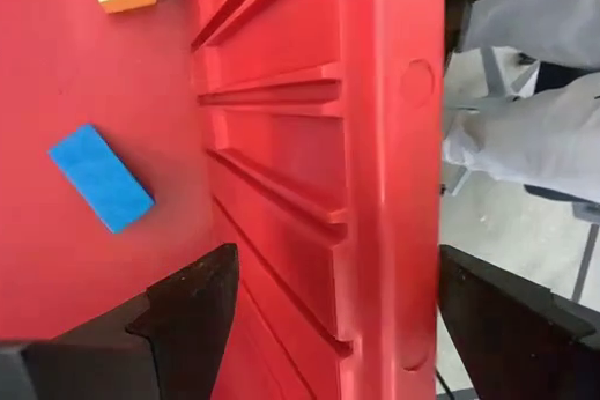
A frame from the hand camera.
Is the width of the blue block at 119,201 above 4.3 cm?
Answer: No.
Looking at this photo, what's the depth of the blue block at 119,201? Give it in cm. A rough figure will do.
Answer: 21
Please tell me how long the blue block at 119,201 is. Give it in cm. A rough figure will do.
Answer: 6
